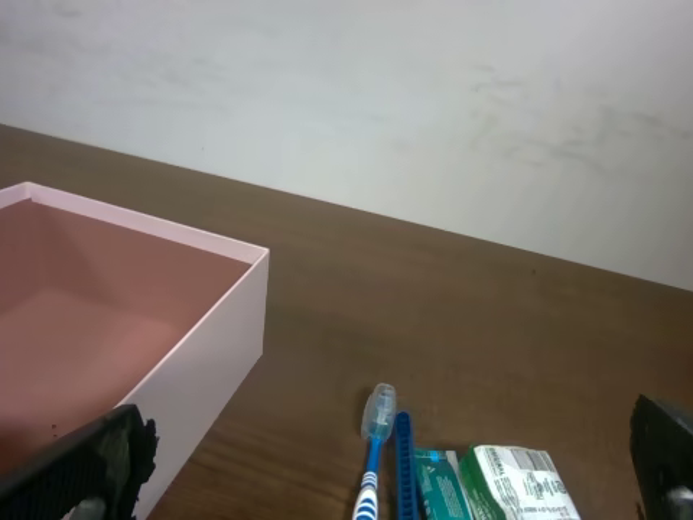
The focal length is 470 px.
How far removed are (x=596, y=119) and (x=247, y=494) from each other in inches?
20.32

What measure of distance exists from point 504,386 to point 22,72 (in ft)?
2.466

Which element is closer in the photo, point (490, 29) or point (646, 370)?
point (646, 370)

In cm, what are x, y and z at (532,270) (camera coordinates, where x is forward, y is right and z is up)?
(56.3, 22.8, -1.3)

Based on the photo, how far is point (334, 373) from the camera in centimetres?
36.3

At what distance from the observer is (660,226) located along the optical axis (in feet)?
1.815

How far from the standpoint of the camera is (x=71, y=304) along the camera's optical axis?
0.385 m

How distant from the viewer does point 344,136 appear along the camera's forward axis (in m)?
0.603

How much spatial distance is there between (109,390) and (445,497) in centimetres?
22.4

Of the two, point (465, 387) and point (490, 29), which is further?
point (490, 29)

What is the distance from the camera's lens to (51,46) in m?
0.646

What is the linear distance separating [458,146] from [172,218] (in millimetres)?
349

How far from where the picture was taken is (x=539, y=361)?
411 mm

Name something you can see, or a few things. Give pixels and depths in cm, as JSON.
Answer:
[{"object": "green packet", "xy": [513, 484], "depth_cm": 25.4}, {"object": "blue toothbrush", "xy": [376, 448], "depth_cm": 29.7}]

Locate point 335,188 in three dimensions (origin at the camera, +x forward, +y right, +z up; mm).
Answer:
(639, -14, 97)

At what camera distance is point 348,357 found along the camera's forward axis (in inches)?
15.05

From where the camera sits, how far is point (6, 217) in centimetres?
33.9

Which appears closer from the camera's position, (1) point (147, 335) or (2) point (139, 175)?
(1) point (147, 335)
